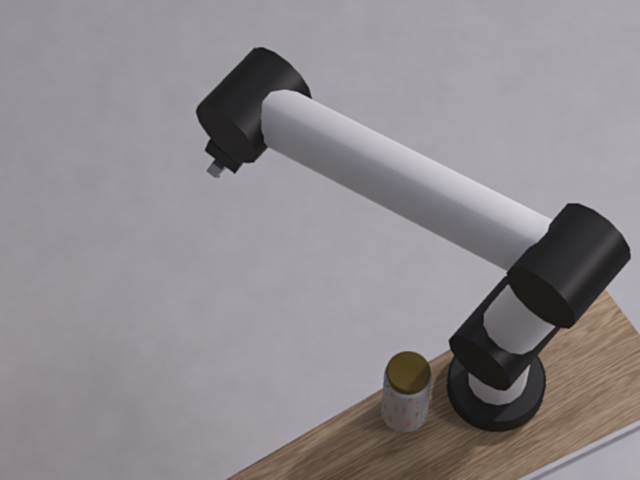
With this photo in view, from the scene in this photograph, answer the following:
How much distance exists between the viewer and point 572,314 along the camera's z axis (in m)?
2.98

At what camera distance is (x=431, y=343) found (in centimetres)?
437.3

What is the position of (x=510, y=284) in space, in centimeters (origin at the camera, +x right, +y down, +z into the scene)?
(24.0, 5.6, 304.1)

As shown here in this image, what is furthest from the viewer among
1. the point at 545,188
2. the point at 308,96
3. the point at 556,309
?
the point at 545,188

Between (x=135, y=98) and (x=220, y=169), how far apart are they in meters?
1.19

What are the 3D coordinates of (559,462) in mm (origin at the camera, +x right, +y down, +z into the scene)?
(340, 316, 3432)

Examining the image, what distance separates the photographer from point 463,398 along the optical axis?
3.45m

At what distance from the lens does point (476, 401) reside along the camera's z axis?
345.0 centimetres

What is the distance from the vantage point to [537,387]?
346.0 cm

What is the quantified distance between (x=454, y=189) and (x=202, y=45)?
1.65 metres

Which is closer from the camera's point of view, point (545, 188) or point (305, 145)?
point (305, 145)

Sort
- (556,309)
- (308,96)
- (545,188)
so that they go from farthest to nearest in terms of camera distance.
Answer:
(545,188)
(308,96)
(556,309)

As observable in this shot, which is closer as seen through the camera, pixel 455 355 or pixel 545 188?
pixel 455 355

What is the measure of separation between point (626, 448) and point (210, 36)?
153.1 centimetres

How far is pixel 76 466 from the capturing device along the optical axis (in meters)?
4.26

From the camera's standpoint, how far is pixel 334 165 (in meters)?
3.16

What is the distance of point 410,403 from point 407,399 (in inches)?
0.62

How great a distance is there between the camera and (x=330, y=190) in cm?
451.0

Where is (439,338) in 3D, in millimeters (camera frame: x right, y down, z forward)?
(216, 178, 4377)

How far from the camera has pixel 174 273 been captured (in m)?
4.43

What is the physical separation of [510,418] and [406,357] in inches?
7.71

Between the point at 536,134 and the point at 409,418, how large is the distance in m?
1.27
